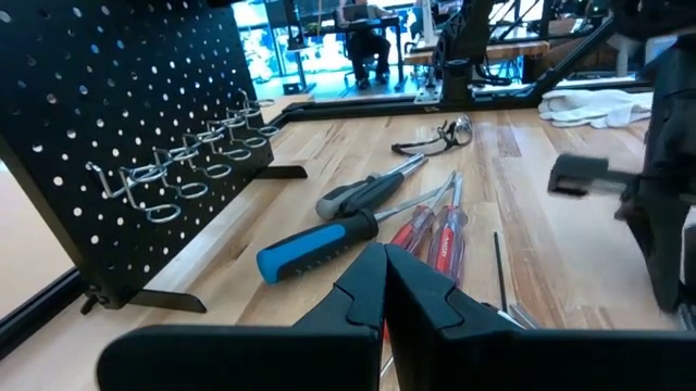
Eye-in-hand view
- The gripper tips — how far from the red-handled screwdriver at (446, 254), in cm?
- About 23.1 centimetres straight-line.
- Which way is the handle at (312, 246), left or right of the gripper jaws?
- I'd say left.
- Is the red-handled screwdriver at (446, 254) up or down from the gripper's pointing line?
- Go down.
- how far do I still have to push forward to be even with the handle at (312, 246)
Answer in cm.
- Approx. 20.1 centimetres.
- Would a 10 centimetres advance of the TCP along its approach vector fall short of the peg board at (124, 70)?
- yes
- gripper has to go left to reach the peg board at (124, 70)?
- yes
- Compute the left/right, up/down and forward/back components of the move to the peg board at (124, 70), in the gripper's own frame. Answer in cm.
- Move the gripper 20.5 centimetres to the left, 5.8 centimetres up and 22.0 centimetres forward.
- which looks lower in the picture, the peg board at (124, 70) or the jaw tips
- The jaw tips are lower in the picture.
